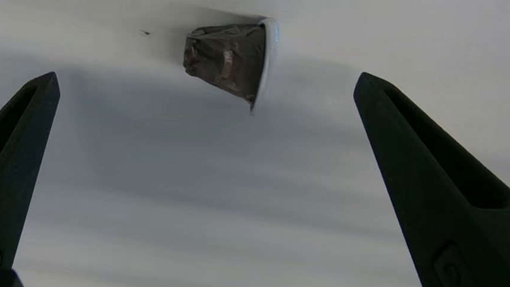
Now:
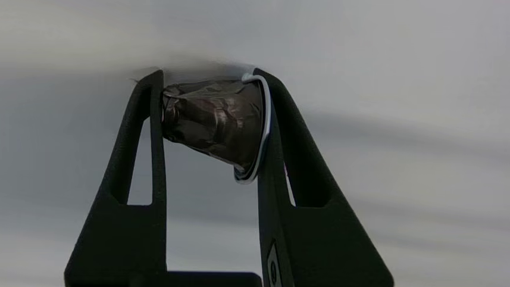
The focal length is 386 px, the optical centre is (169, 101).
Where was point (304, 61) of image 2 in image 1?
[300, 19]
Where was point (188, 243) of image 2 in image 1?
[184, 201]
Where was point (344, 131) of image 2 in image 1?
[335, 92]
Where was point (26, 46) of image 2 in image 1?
out of view
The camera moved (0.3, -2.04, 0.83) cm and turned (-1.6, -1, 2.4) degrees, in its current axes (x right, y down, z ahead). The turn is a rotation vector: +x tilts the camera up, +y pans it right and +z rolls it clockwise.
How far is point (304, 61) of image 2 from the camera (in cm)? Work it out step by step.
Same point in image 1: (300, 19)
Lens distortion: small
Corrected for the turn = (300, 19) rotated by (1.6, 1, -2.4) degrees = (305, 1)
Parallax in y = 1 - 61 = -60 px
Pixels from centre = 1 - 101 = -100 px
Depth = (focal length * move down - pixels from centre * move ahead) / parallax = (386 * (-2.04) - (-100) * 0.83) / (-60) = (-787.44 - (-83)) / (-60) = -704.44 / (-60) = 11.7 cm
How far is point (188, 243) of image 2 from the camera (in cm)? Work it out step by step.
Same point in image 1: (184, 201)
Lens distortion: small
Corrected for the turn = (184, 201) rotated by (1.6, 1, -2.4) degrees = (195, 189)
Parallax in y = 189 - 243 = -54 px
Pixels from centre = 189 - 101 = 88 px
Depth = (focal length * move down - pixels from centre * move ahead) / parallax = (386 * (-2.04) - 88 * 0.83) / (-54) = (-787.44 - 73.04) / (-54) = -860.48 / (-54) = 15.9 cm
